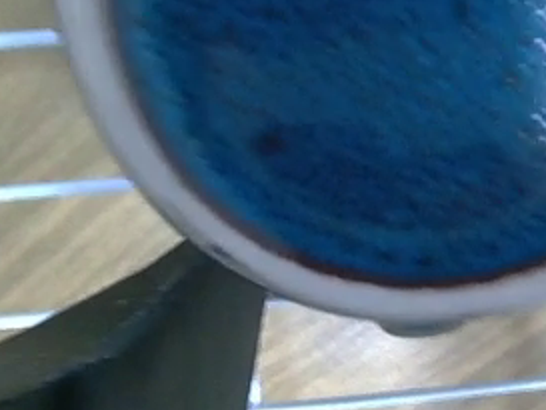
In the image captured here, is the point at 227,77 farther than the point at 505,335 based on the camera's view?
No

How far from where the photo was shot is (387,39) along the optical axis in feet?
0.256

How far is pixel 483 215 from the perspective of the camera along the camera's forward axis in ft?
0.268

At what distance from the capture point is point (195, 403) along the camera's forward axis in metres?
0.108

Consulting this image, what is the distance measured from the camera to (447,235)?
0.082 meters

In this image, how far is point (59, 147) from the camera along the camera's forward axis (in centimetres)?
18.6

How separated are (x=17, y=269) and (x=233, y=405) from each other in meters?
0.090

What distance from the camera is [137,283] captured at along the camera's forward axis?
109 mm

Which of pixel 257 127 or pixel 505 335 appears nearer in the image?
pixel 257 127

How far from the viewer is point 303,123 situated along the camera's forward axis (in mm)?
82

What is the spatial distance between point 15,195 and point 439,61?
135mm

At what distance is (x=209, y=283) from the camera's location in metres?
0.113

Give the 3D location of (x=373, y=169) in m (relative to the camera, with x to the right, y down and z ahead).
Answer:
(0.011, -0.004, 0.082)

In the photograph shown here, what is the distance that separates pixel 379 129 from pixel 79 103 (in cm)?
11.5

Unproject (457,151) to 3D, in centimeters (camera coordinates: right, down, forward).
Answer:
(1.9, -0.6, 8.0)

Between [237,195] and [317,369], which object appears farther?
[317,369]

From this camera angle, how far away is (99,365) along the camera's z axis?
8.1 cm

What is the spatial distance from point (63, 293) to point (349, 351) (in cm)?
6.9

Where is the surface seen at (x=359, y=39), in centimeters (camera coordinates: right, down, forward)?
(0.9, -1.6, 7.8)

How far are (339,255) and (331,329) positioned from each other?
4.36 inches
